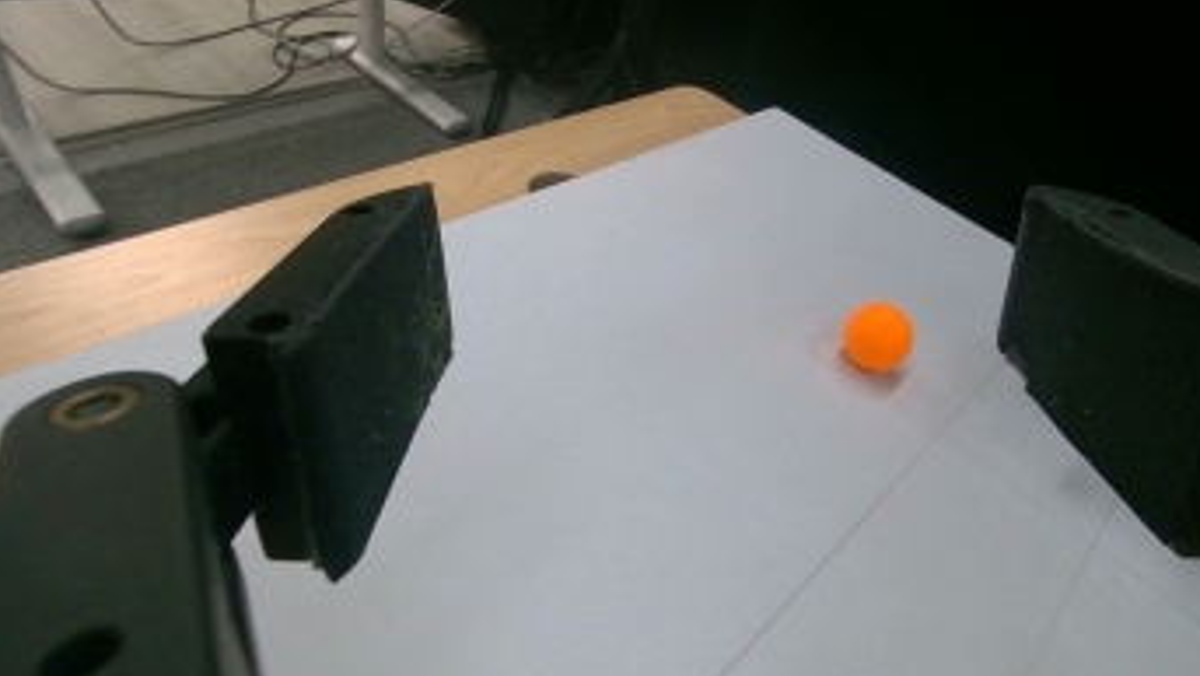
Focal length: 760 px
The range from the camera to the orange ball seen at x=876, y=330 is 43.3 centimetres.
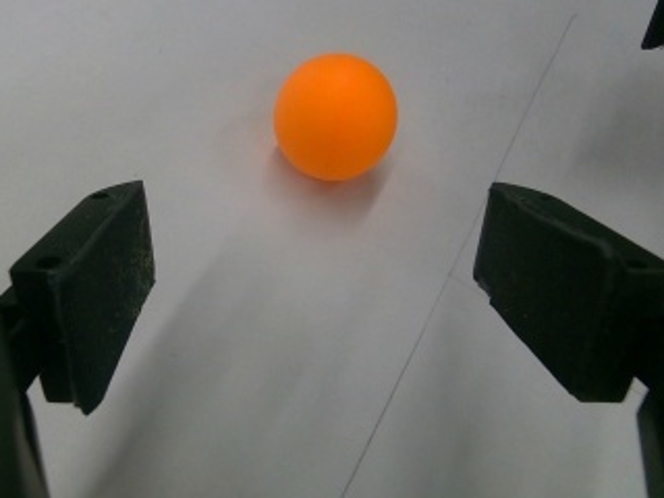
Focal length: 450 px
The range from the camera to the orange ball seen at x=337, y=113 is 13.0 centimetres.
